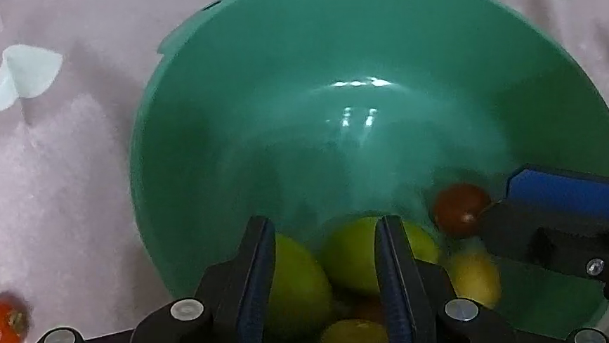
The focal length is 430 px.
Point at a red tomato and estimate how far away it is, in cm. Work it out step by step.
Location: (459, 205)
Edge pixels: (446, 234), (471, 184)
Apparent size = √((471 − 446)² + (234 − 184)²) = 56 px
Physical size ≈ 2.8 cm
Depth = focal length × physical size ÷ apparent size = 430 × 2.8 ÷ 56 = 21.5 cm
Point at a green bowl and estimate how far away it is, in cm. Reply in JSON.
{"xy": [315, 100], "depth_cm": 24.6}
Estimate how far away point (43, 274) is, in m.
0.170
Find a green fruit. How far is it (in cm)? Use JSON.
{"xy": [350, 249], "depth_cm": 17.3}
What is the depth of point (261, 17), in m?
0.209
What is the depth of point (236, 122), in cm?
22.2
